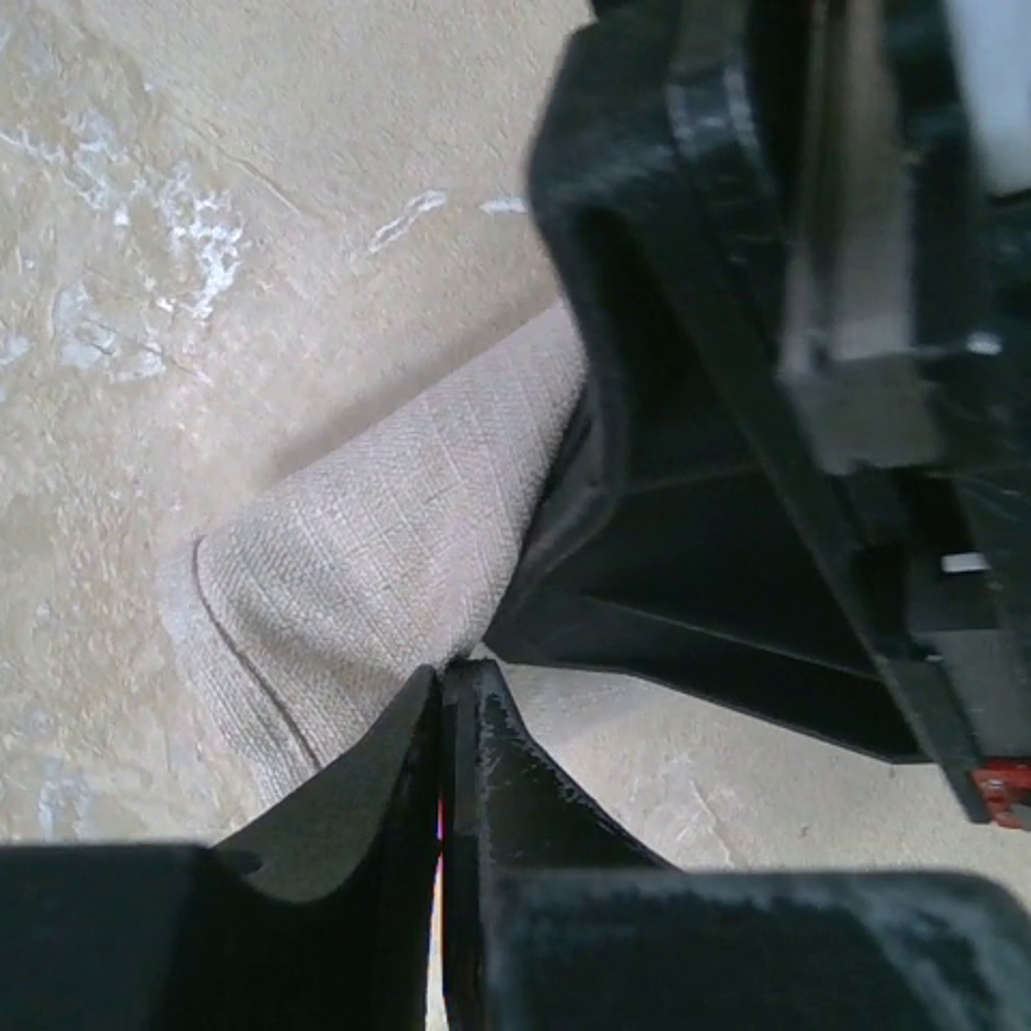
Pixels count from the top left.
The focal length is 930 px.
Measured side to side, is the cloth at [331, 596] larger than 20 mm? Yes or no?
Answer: Yes
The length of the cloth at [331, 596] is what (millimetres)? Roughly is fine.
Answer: 70 mm
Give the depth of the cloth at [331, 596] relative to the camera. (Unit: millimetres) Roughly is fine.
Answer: 149 mm
